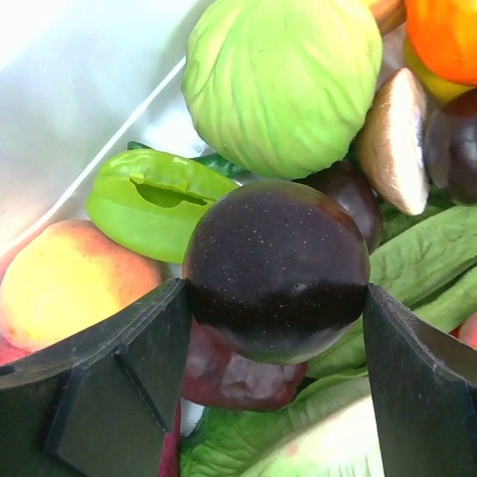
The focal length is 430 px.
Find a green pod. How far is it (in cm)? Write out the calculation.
Location: (156, 189)
Edge pixels: (131, 249), (179, 157)
Apparent span = sqrt((179 - 131)^2 + (249 - 157)^2) = 104 px
Real span ≈ 5.5 cm
Depth = focal length * real span / apparent span = 430 * 5.5 / 104 = 22.7 cm
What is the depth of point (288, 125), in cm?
19.1
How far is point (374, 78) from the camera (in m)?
0.201
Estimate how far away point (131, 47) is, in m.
0.177
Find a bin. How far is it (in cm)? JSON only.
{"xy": [40, 83], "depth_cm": 14.6}
